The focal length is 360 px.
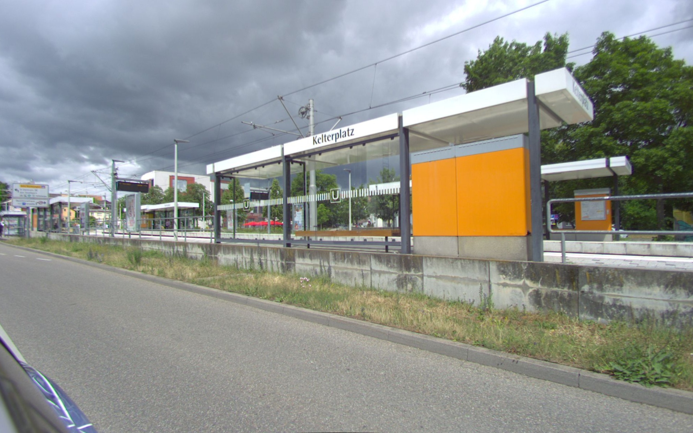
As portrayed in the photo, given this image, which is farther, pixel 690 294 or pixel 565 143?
pixel 565 143

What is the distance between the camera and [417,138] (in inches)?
302

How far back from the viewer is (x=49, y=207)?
102 ft

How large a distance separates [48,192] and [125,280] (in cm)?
2916

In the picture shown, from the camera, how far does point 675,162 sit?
17080 millimetres

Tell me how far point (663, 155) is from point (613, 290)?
58.5 ft

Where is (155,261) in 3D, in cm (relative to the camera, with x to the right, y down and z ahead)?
(-674, 163, 1308)

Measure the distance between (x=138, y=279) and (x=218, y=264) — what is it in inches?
92.4

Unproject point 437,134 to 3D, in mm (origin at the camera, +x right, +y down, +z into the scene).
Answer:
(2003, -1641, 7511)

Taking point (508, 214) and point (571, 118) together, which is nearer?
point (508, 214)

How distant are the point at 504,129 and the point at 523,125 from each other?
0.34 metres

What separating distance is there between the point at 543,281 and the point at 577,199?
1221mm

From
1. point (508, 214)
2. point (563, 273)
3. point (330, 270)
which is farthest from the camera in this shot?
point (330, 270)

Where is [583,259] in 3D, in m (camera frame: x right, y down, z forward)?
(3.96, 0.71, 5.89)

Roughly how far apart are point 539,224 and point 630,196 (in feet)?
3.74

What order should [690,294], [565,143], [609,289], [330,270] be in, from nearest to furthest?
[690,294] < [609,289] < [330,270] < [565,143]

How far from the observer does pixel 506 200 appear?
5731mm

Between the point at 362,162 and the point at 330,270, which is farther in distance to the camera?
the point at 362,162

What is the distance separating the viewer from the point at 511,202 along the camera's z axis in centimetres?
570

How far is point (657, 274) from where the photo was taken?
14.3 feet

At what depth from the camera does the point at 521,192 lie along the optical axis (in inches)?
220

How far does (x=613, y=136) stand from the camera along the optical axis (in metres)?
20.0

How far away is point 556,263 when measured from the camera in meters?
5.27
